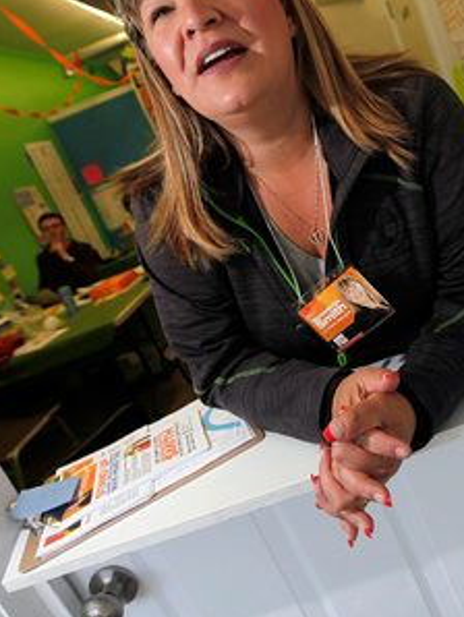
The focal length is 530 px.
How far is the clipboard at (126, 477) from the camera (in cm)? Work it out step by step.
Endpoints: (19, 559), (253, 427)
True size ~ 36.3 cm
Size in pixels = sqrt((253 - 19)**2 + (559 - 427)**2) = 269 px
Depth = focal length * true size / size in pixels = 530 * 36.3 / 269 = 71.5 cm
